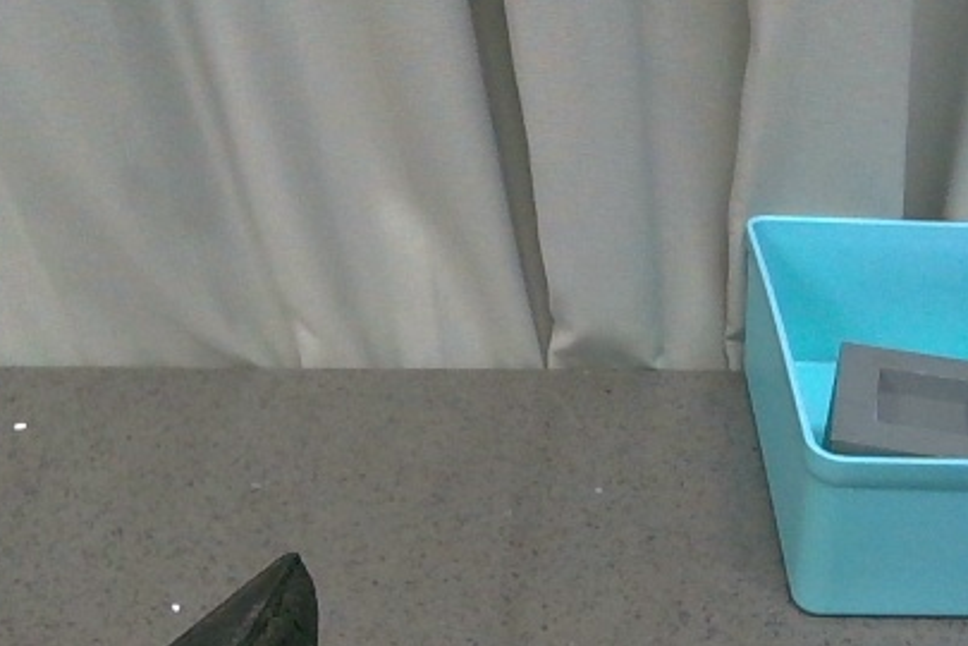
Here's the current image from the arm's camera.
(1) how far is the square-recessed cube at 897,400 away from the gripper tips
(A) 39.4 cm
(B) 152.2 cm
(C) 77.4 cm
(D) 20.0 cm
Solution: (A)
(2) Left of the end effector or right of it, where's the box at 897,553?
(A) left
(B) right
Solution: (B)
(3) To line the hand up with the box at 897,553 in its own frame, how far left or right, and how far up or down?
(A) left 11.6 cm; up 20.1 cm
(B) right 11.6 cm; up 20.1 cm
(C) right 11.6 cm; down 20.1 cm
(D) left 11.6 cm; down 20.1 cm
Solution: (C)
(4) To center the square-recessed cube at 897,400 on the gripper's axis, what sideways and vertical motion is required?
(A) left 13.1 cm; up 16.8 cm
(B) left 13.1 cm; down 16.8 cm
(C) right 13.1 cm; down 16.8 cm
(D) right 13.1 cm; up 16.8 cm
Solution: (C)
